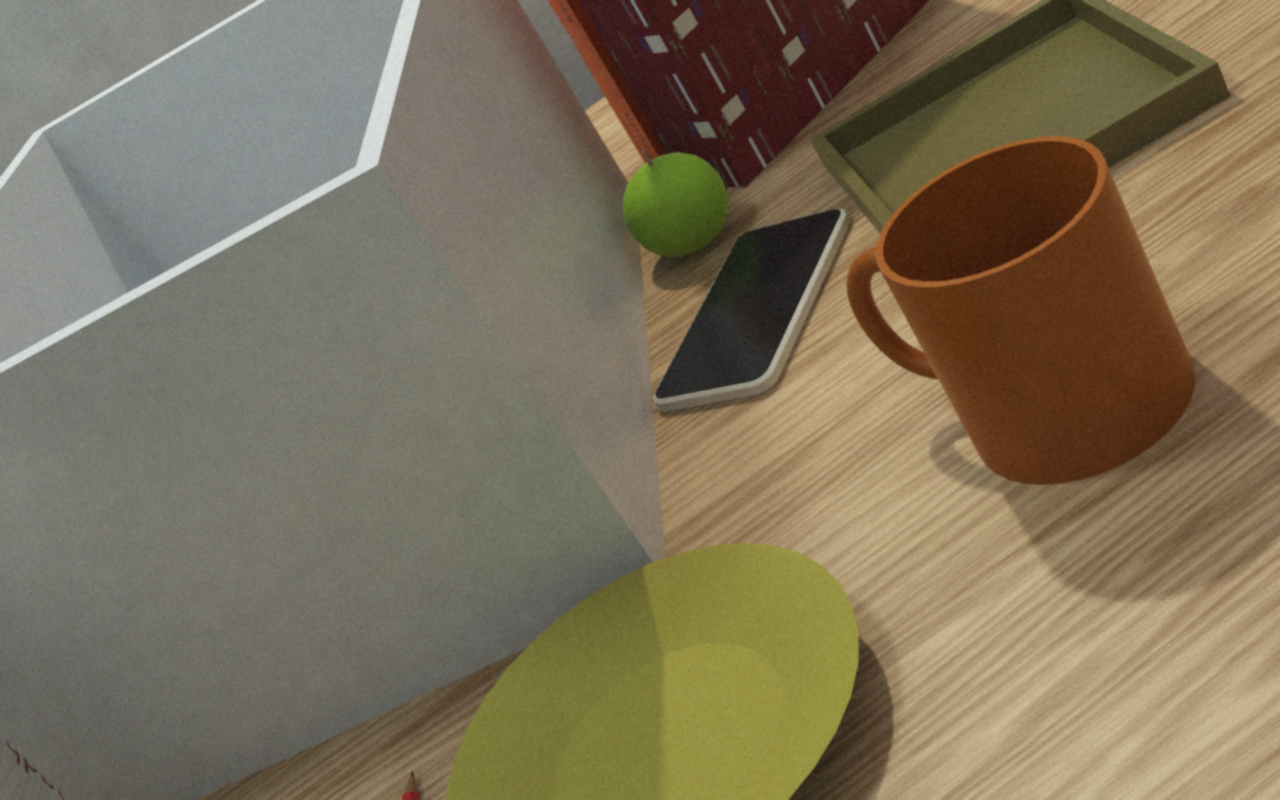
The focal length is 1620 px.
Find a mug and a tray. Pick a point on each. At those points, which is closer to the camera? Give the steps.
Mug: at (1035, 325), depth ≈ 57.0 cm
Tray: at (1022, 96), depth ≈ 86.2 cm
Depths: 57.0 < 86.2
Closer: mug
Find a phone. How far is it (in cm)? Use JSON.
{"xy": [752, 312], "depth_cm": 81.7}
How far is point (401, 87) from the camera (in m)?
0.66
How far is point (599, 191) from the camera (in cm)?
93.1
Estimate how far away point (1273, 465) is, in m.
0.56
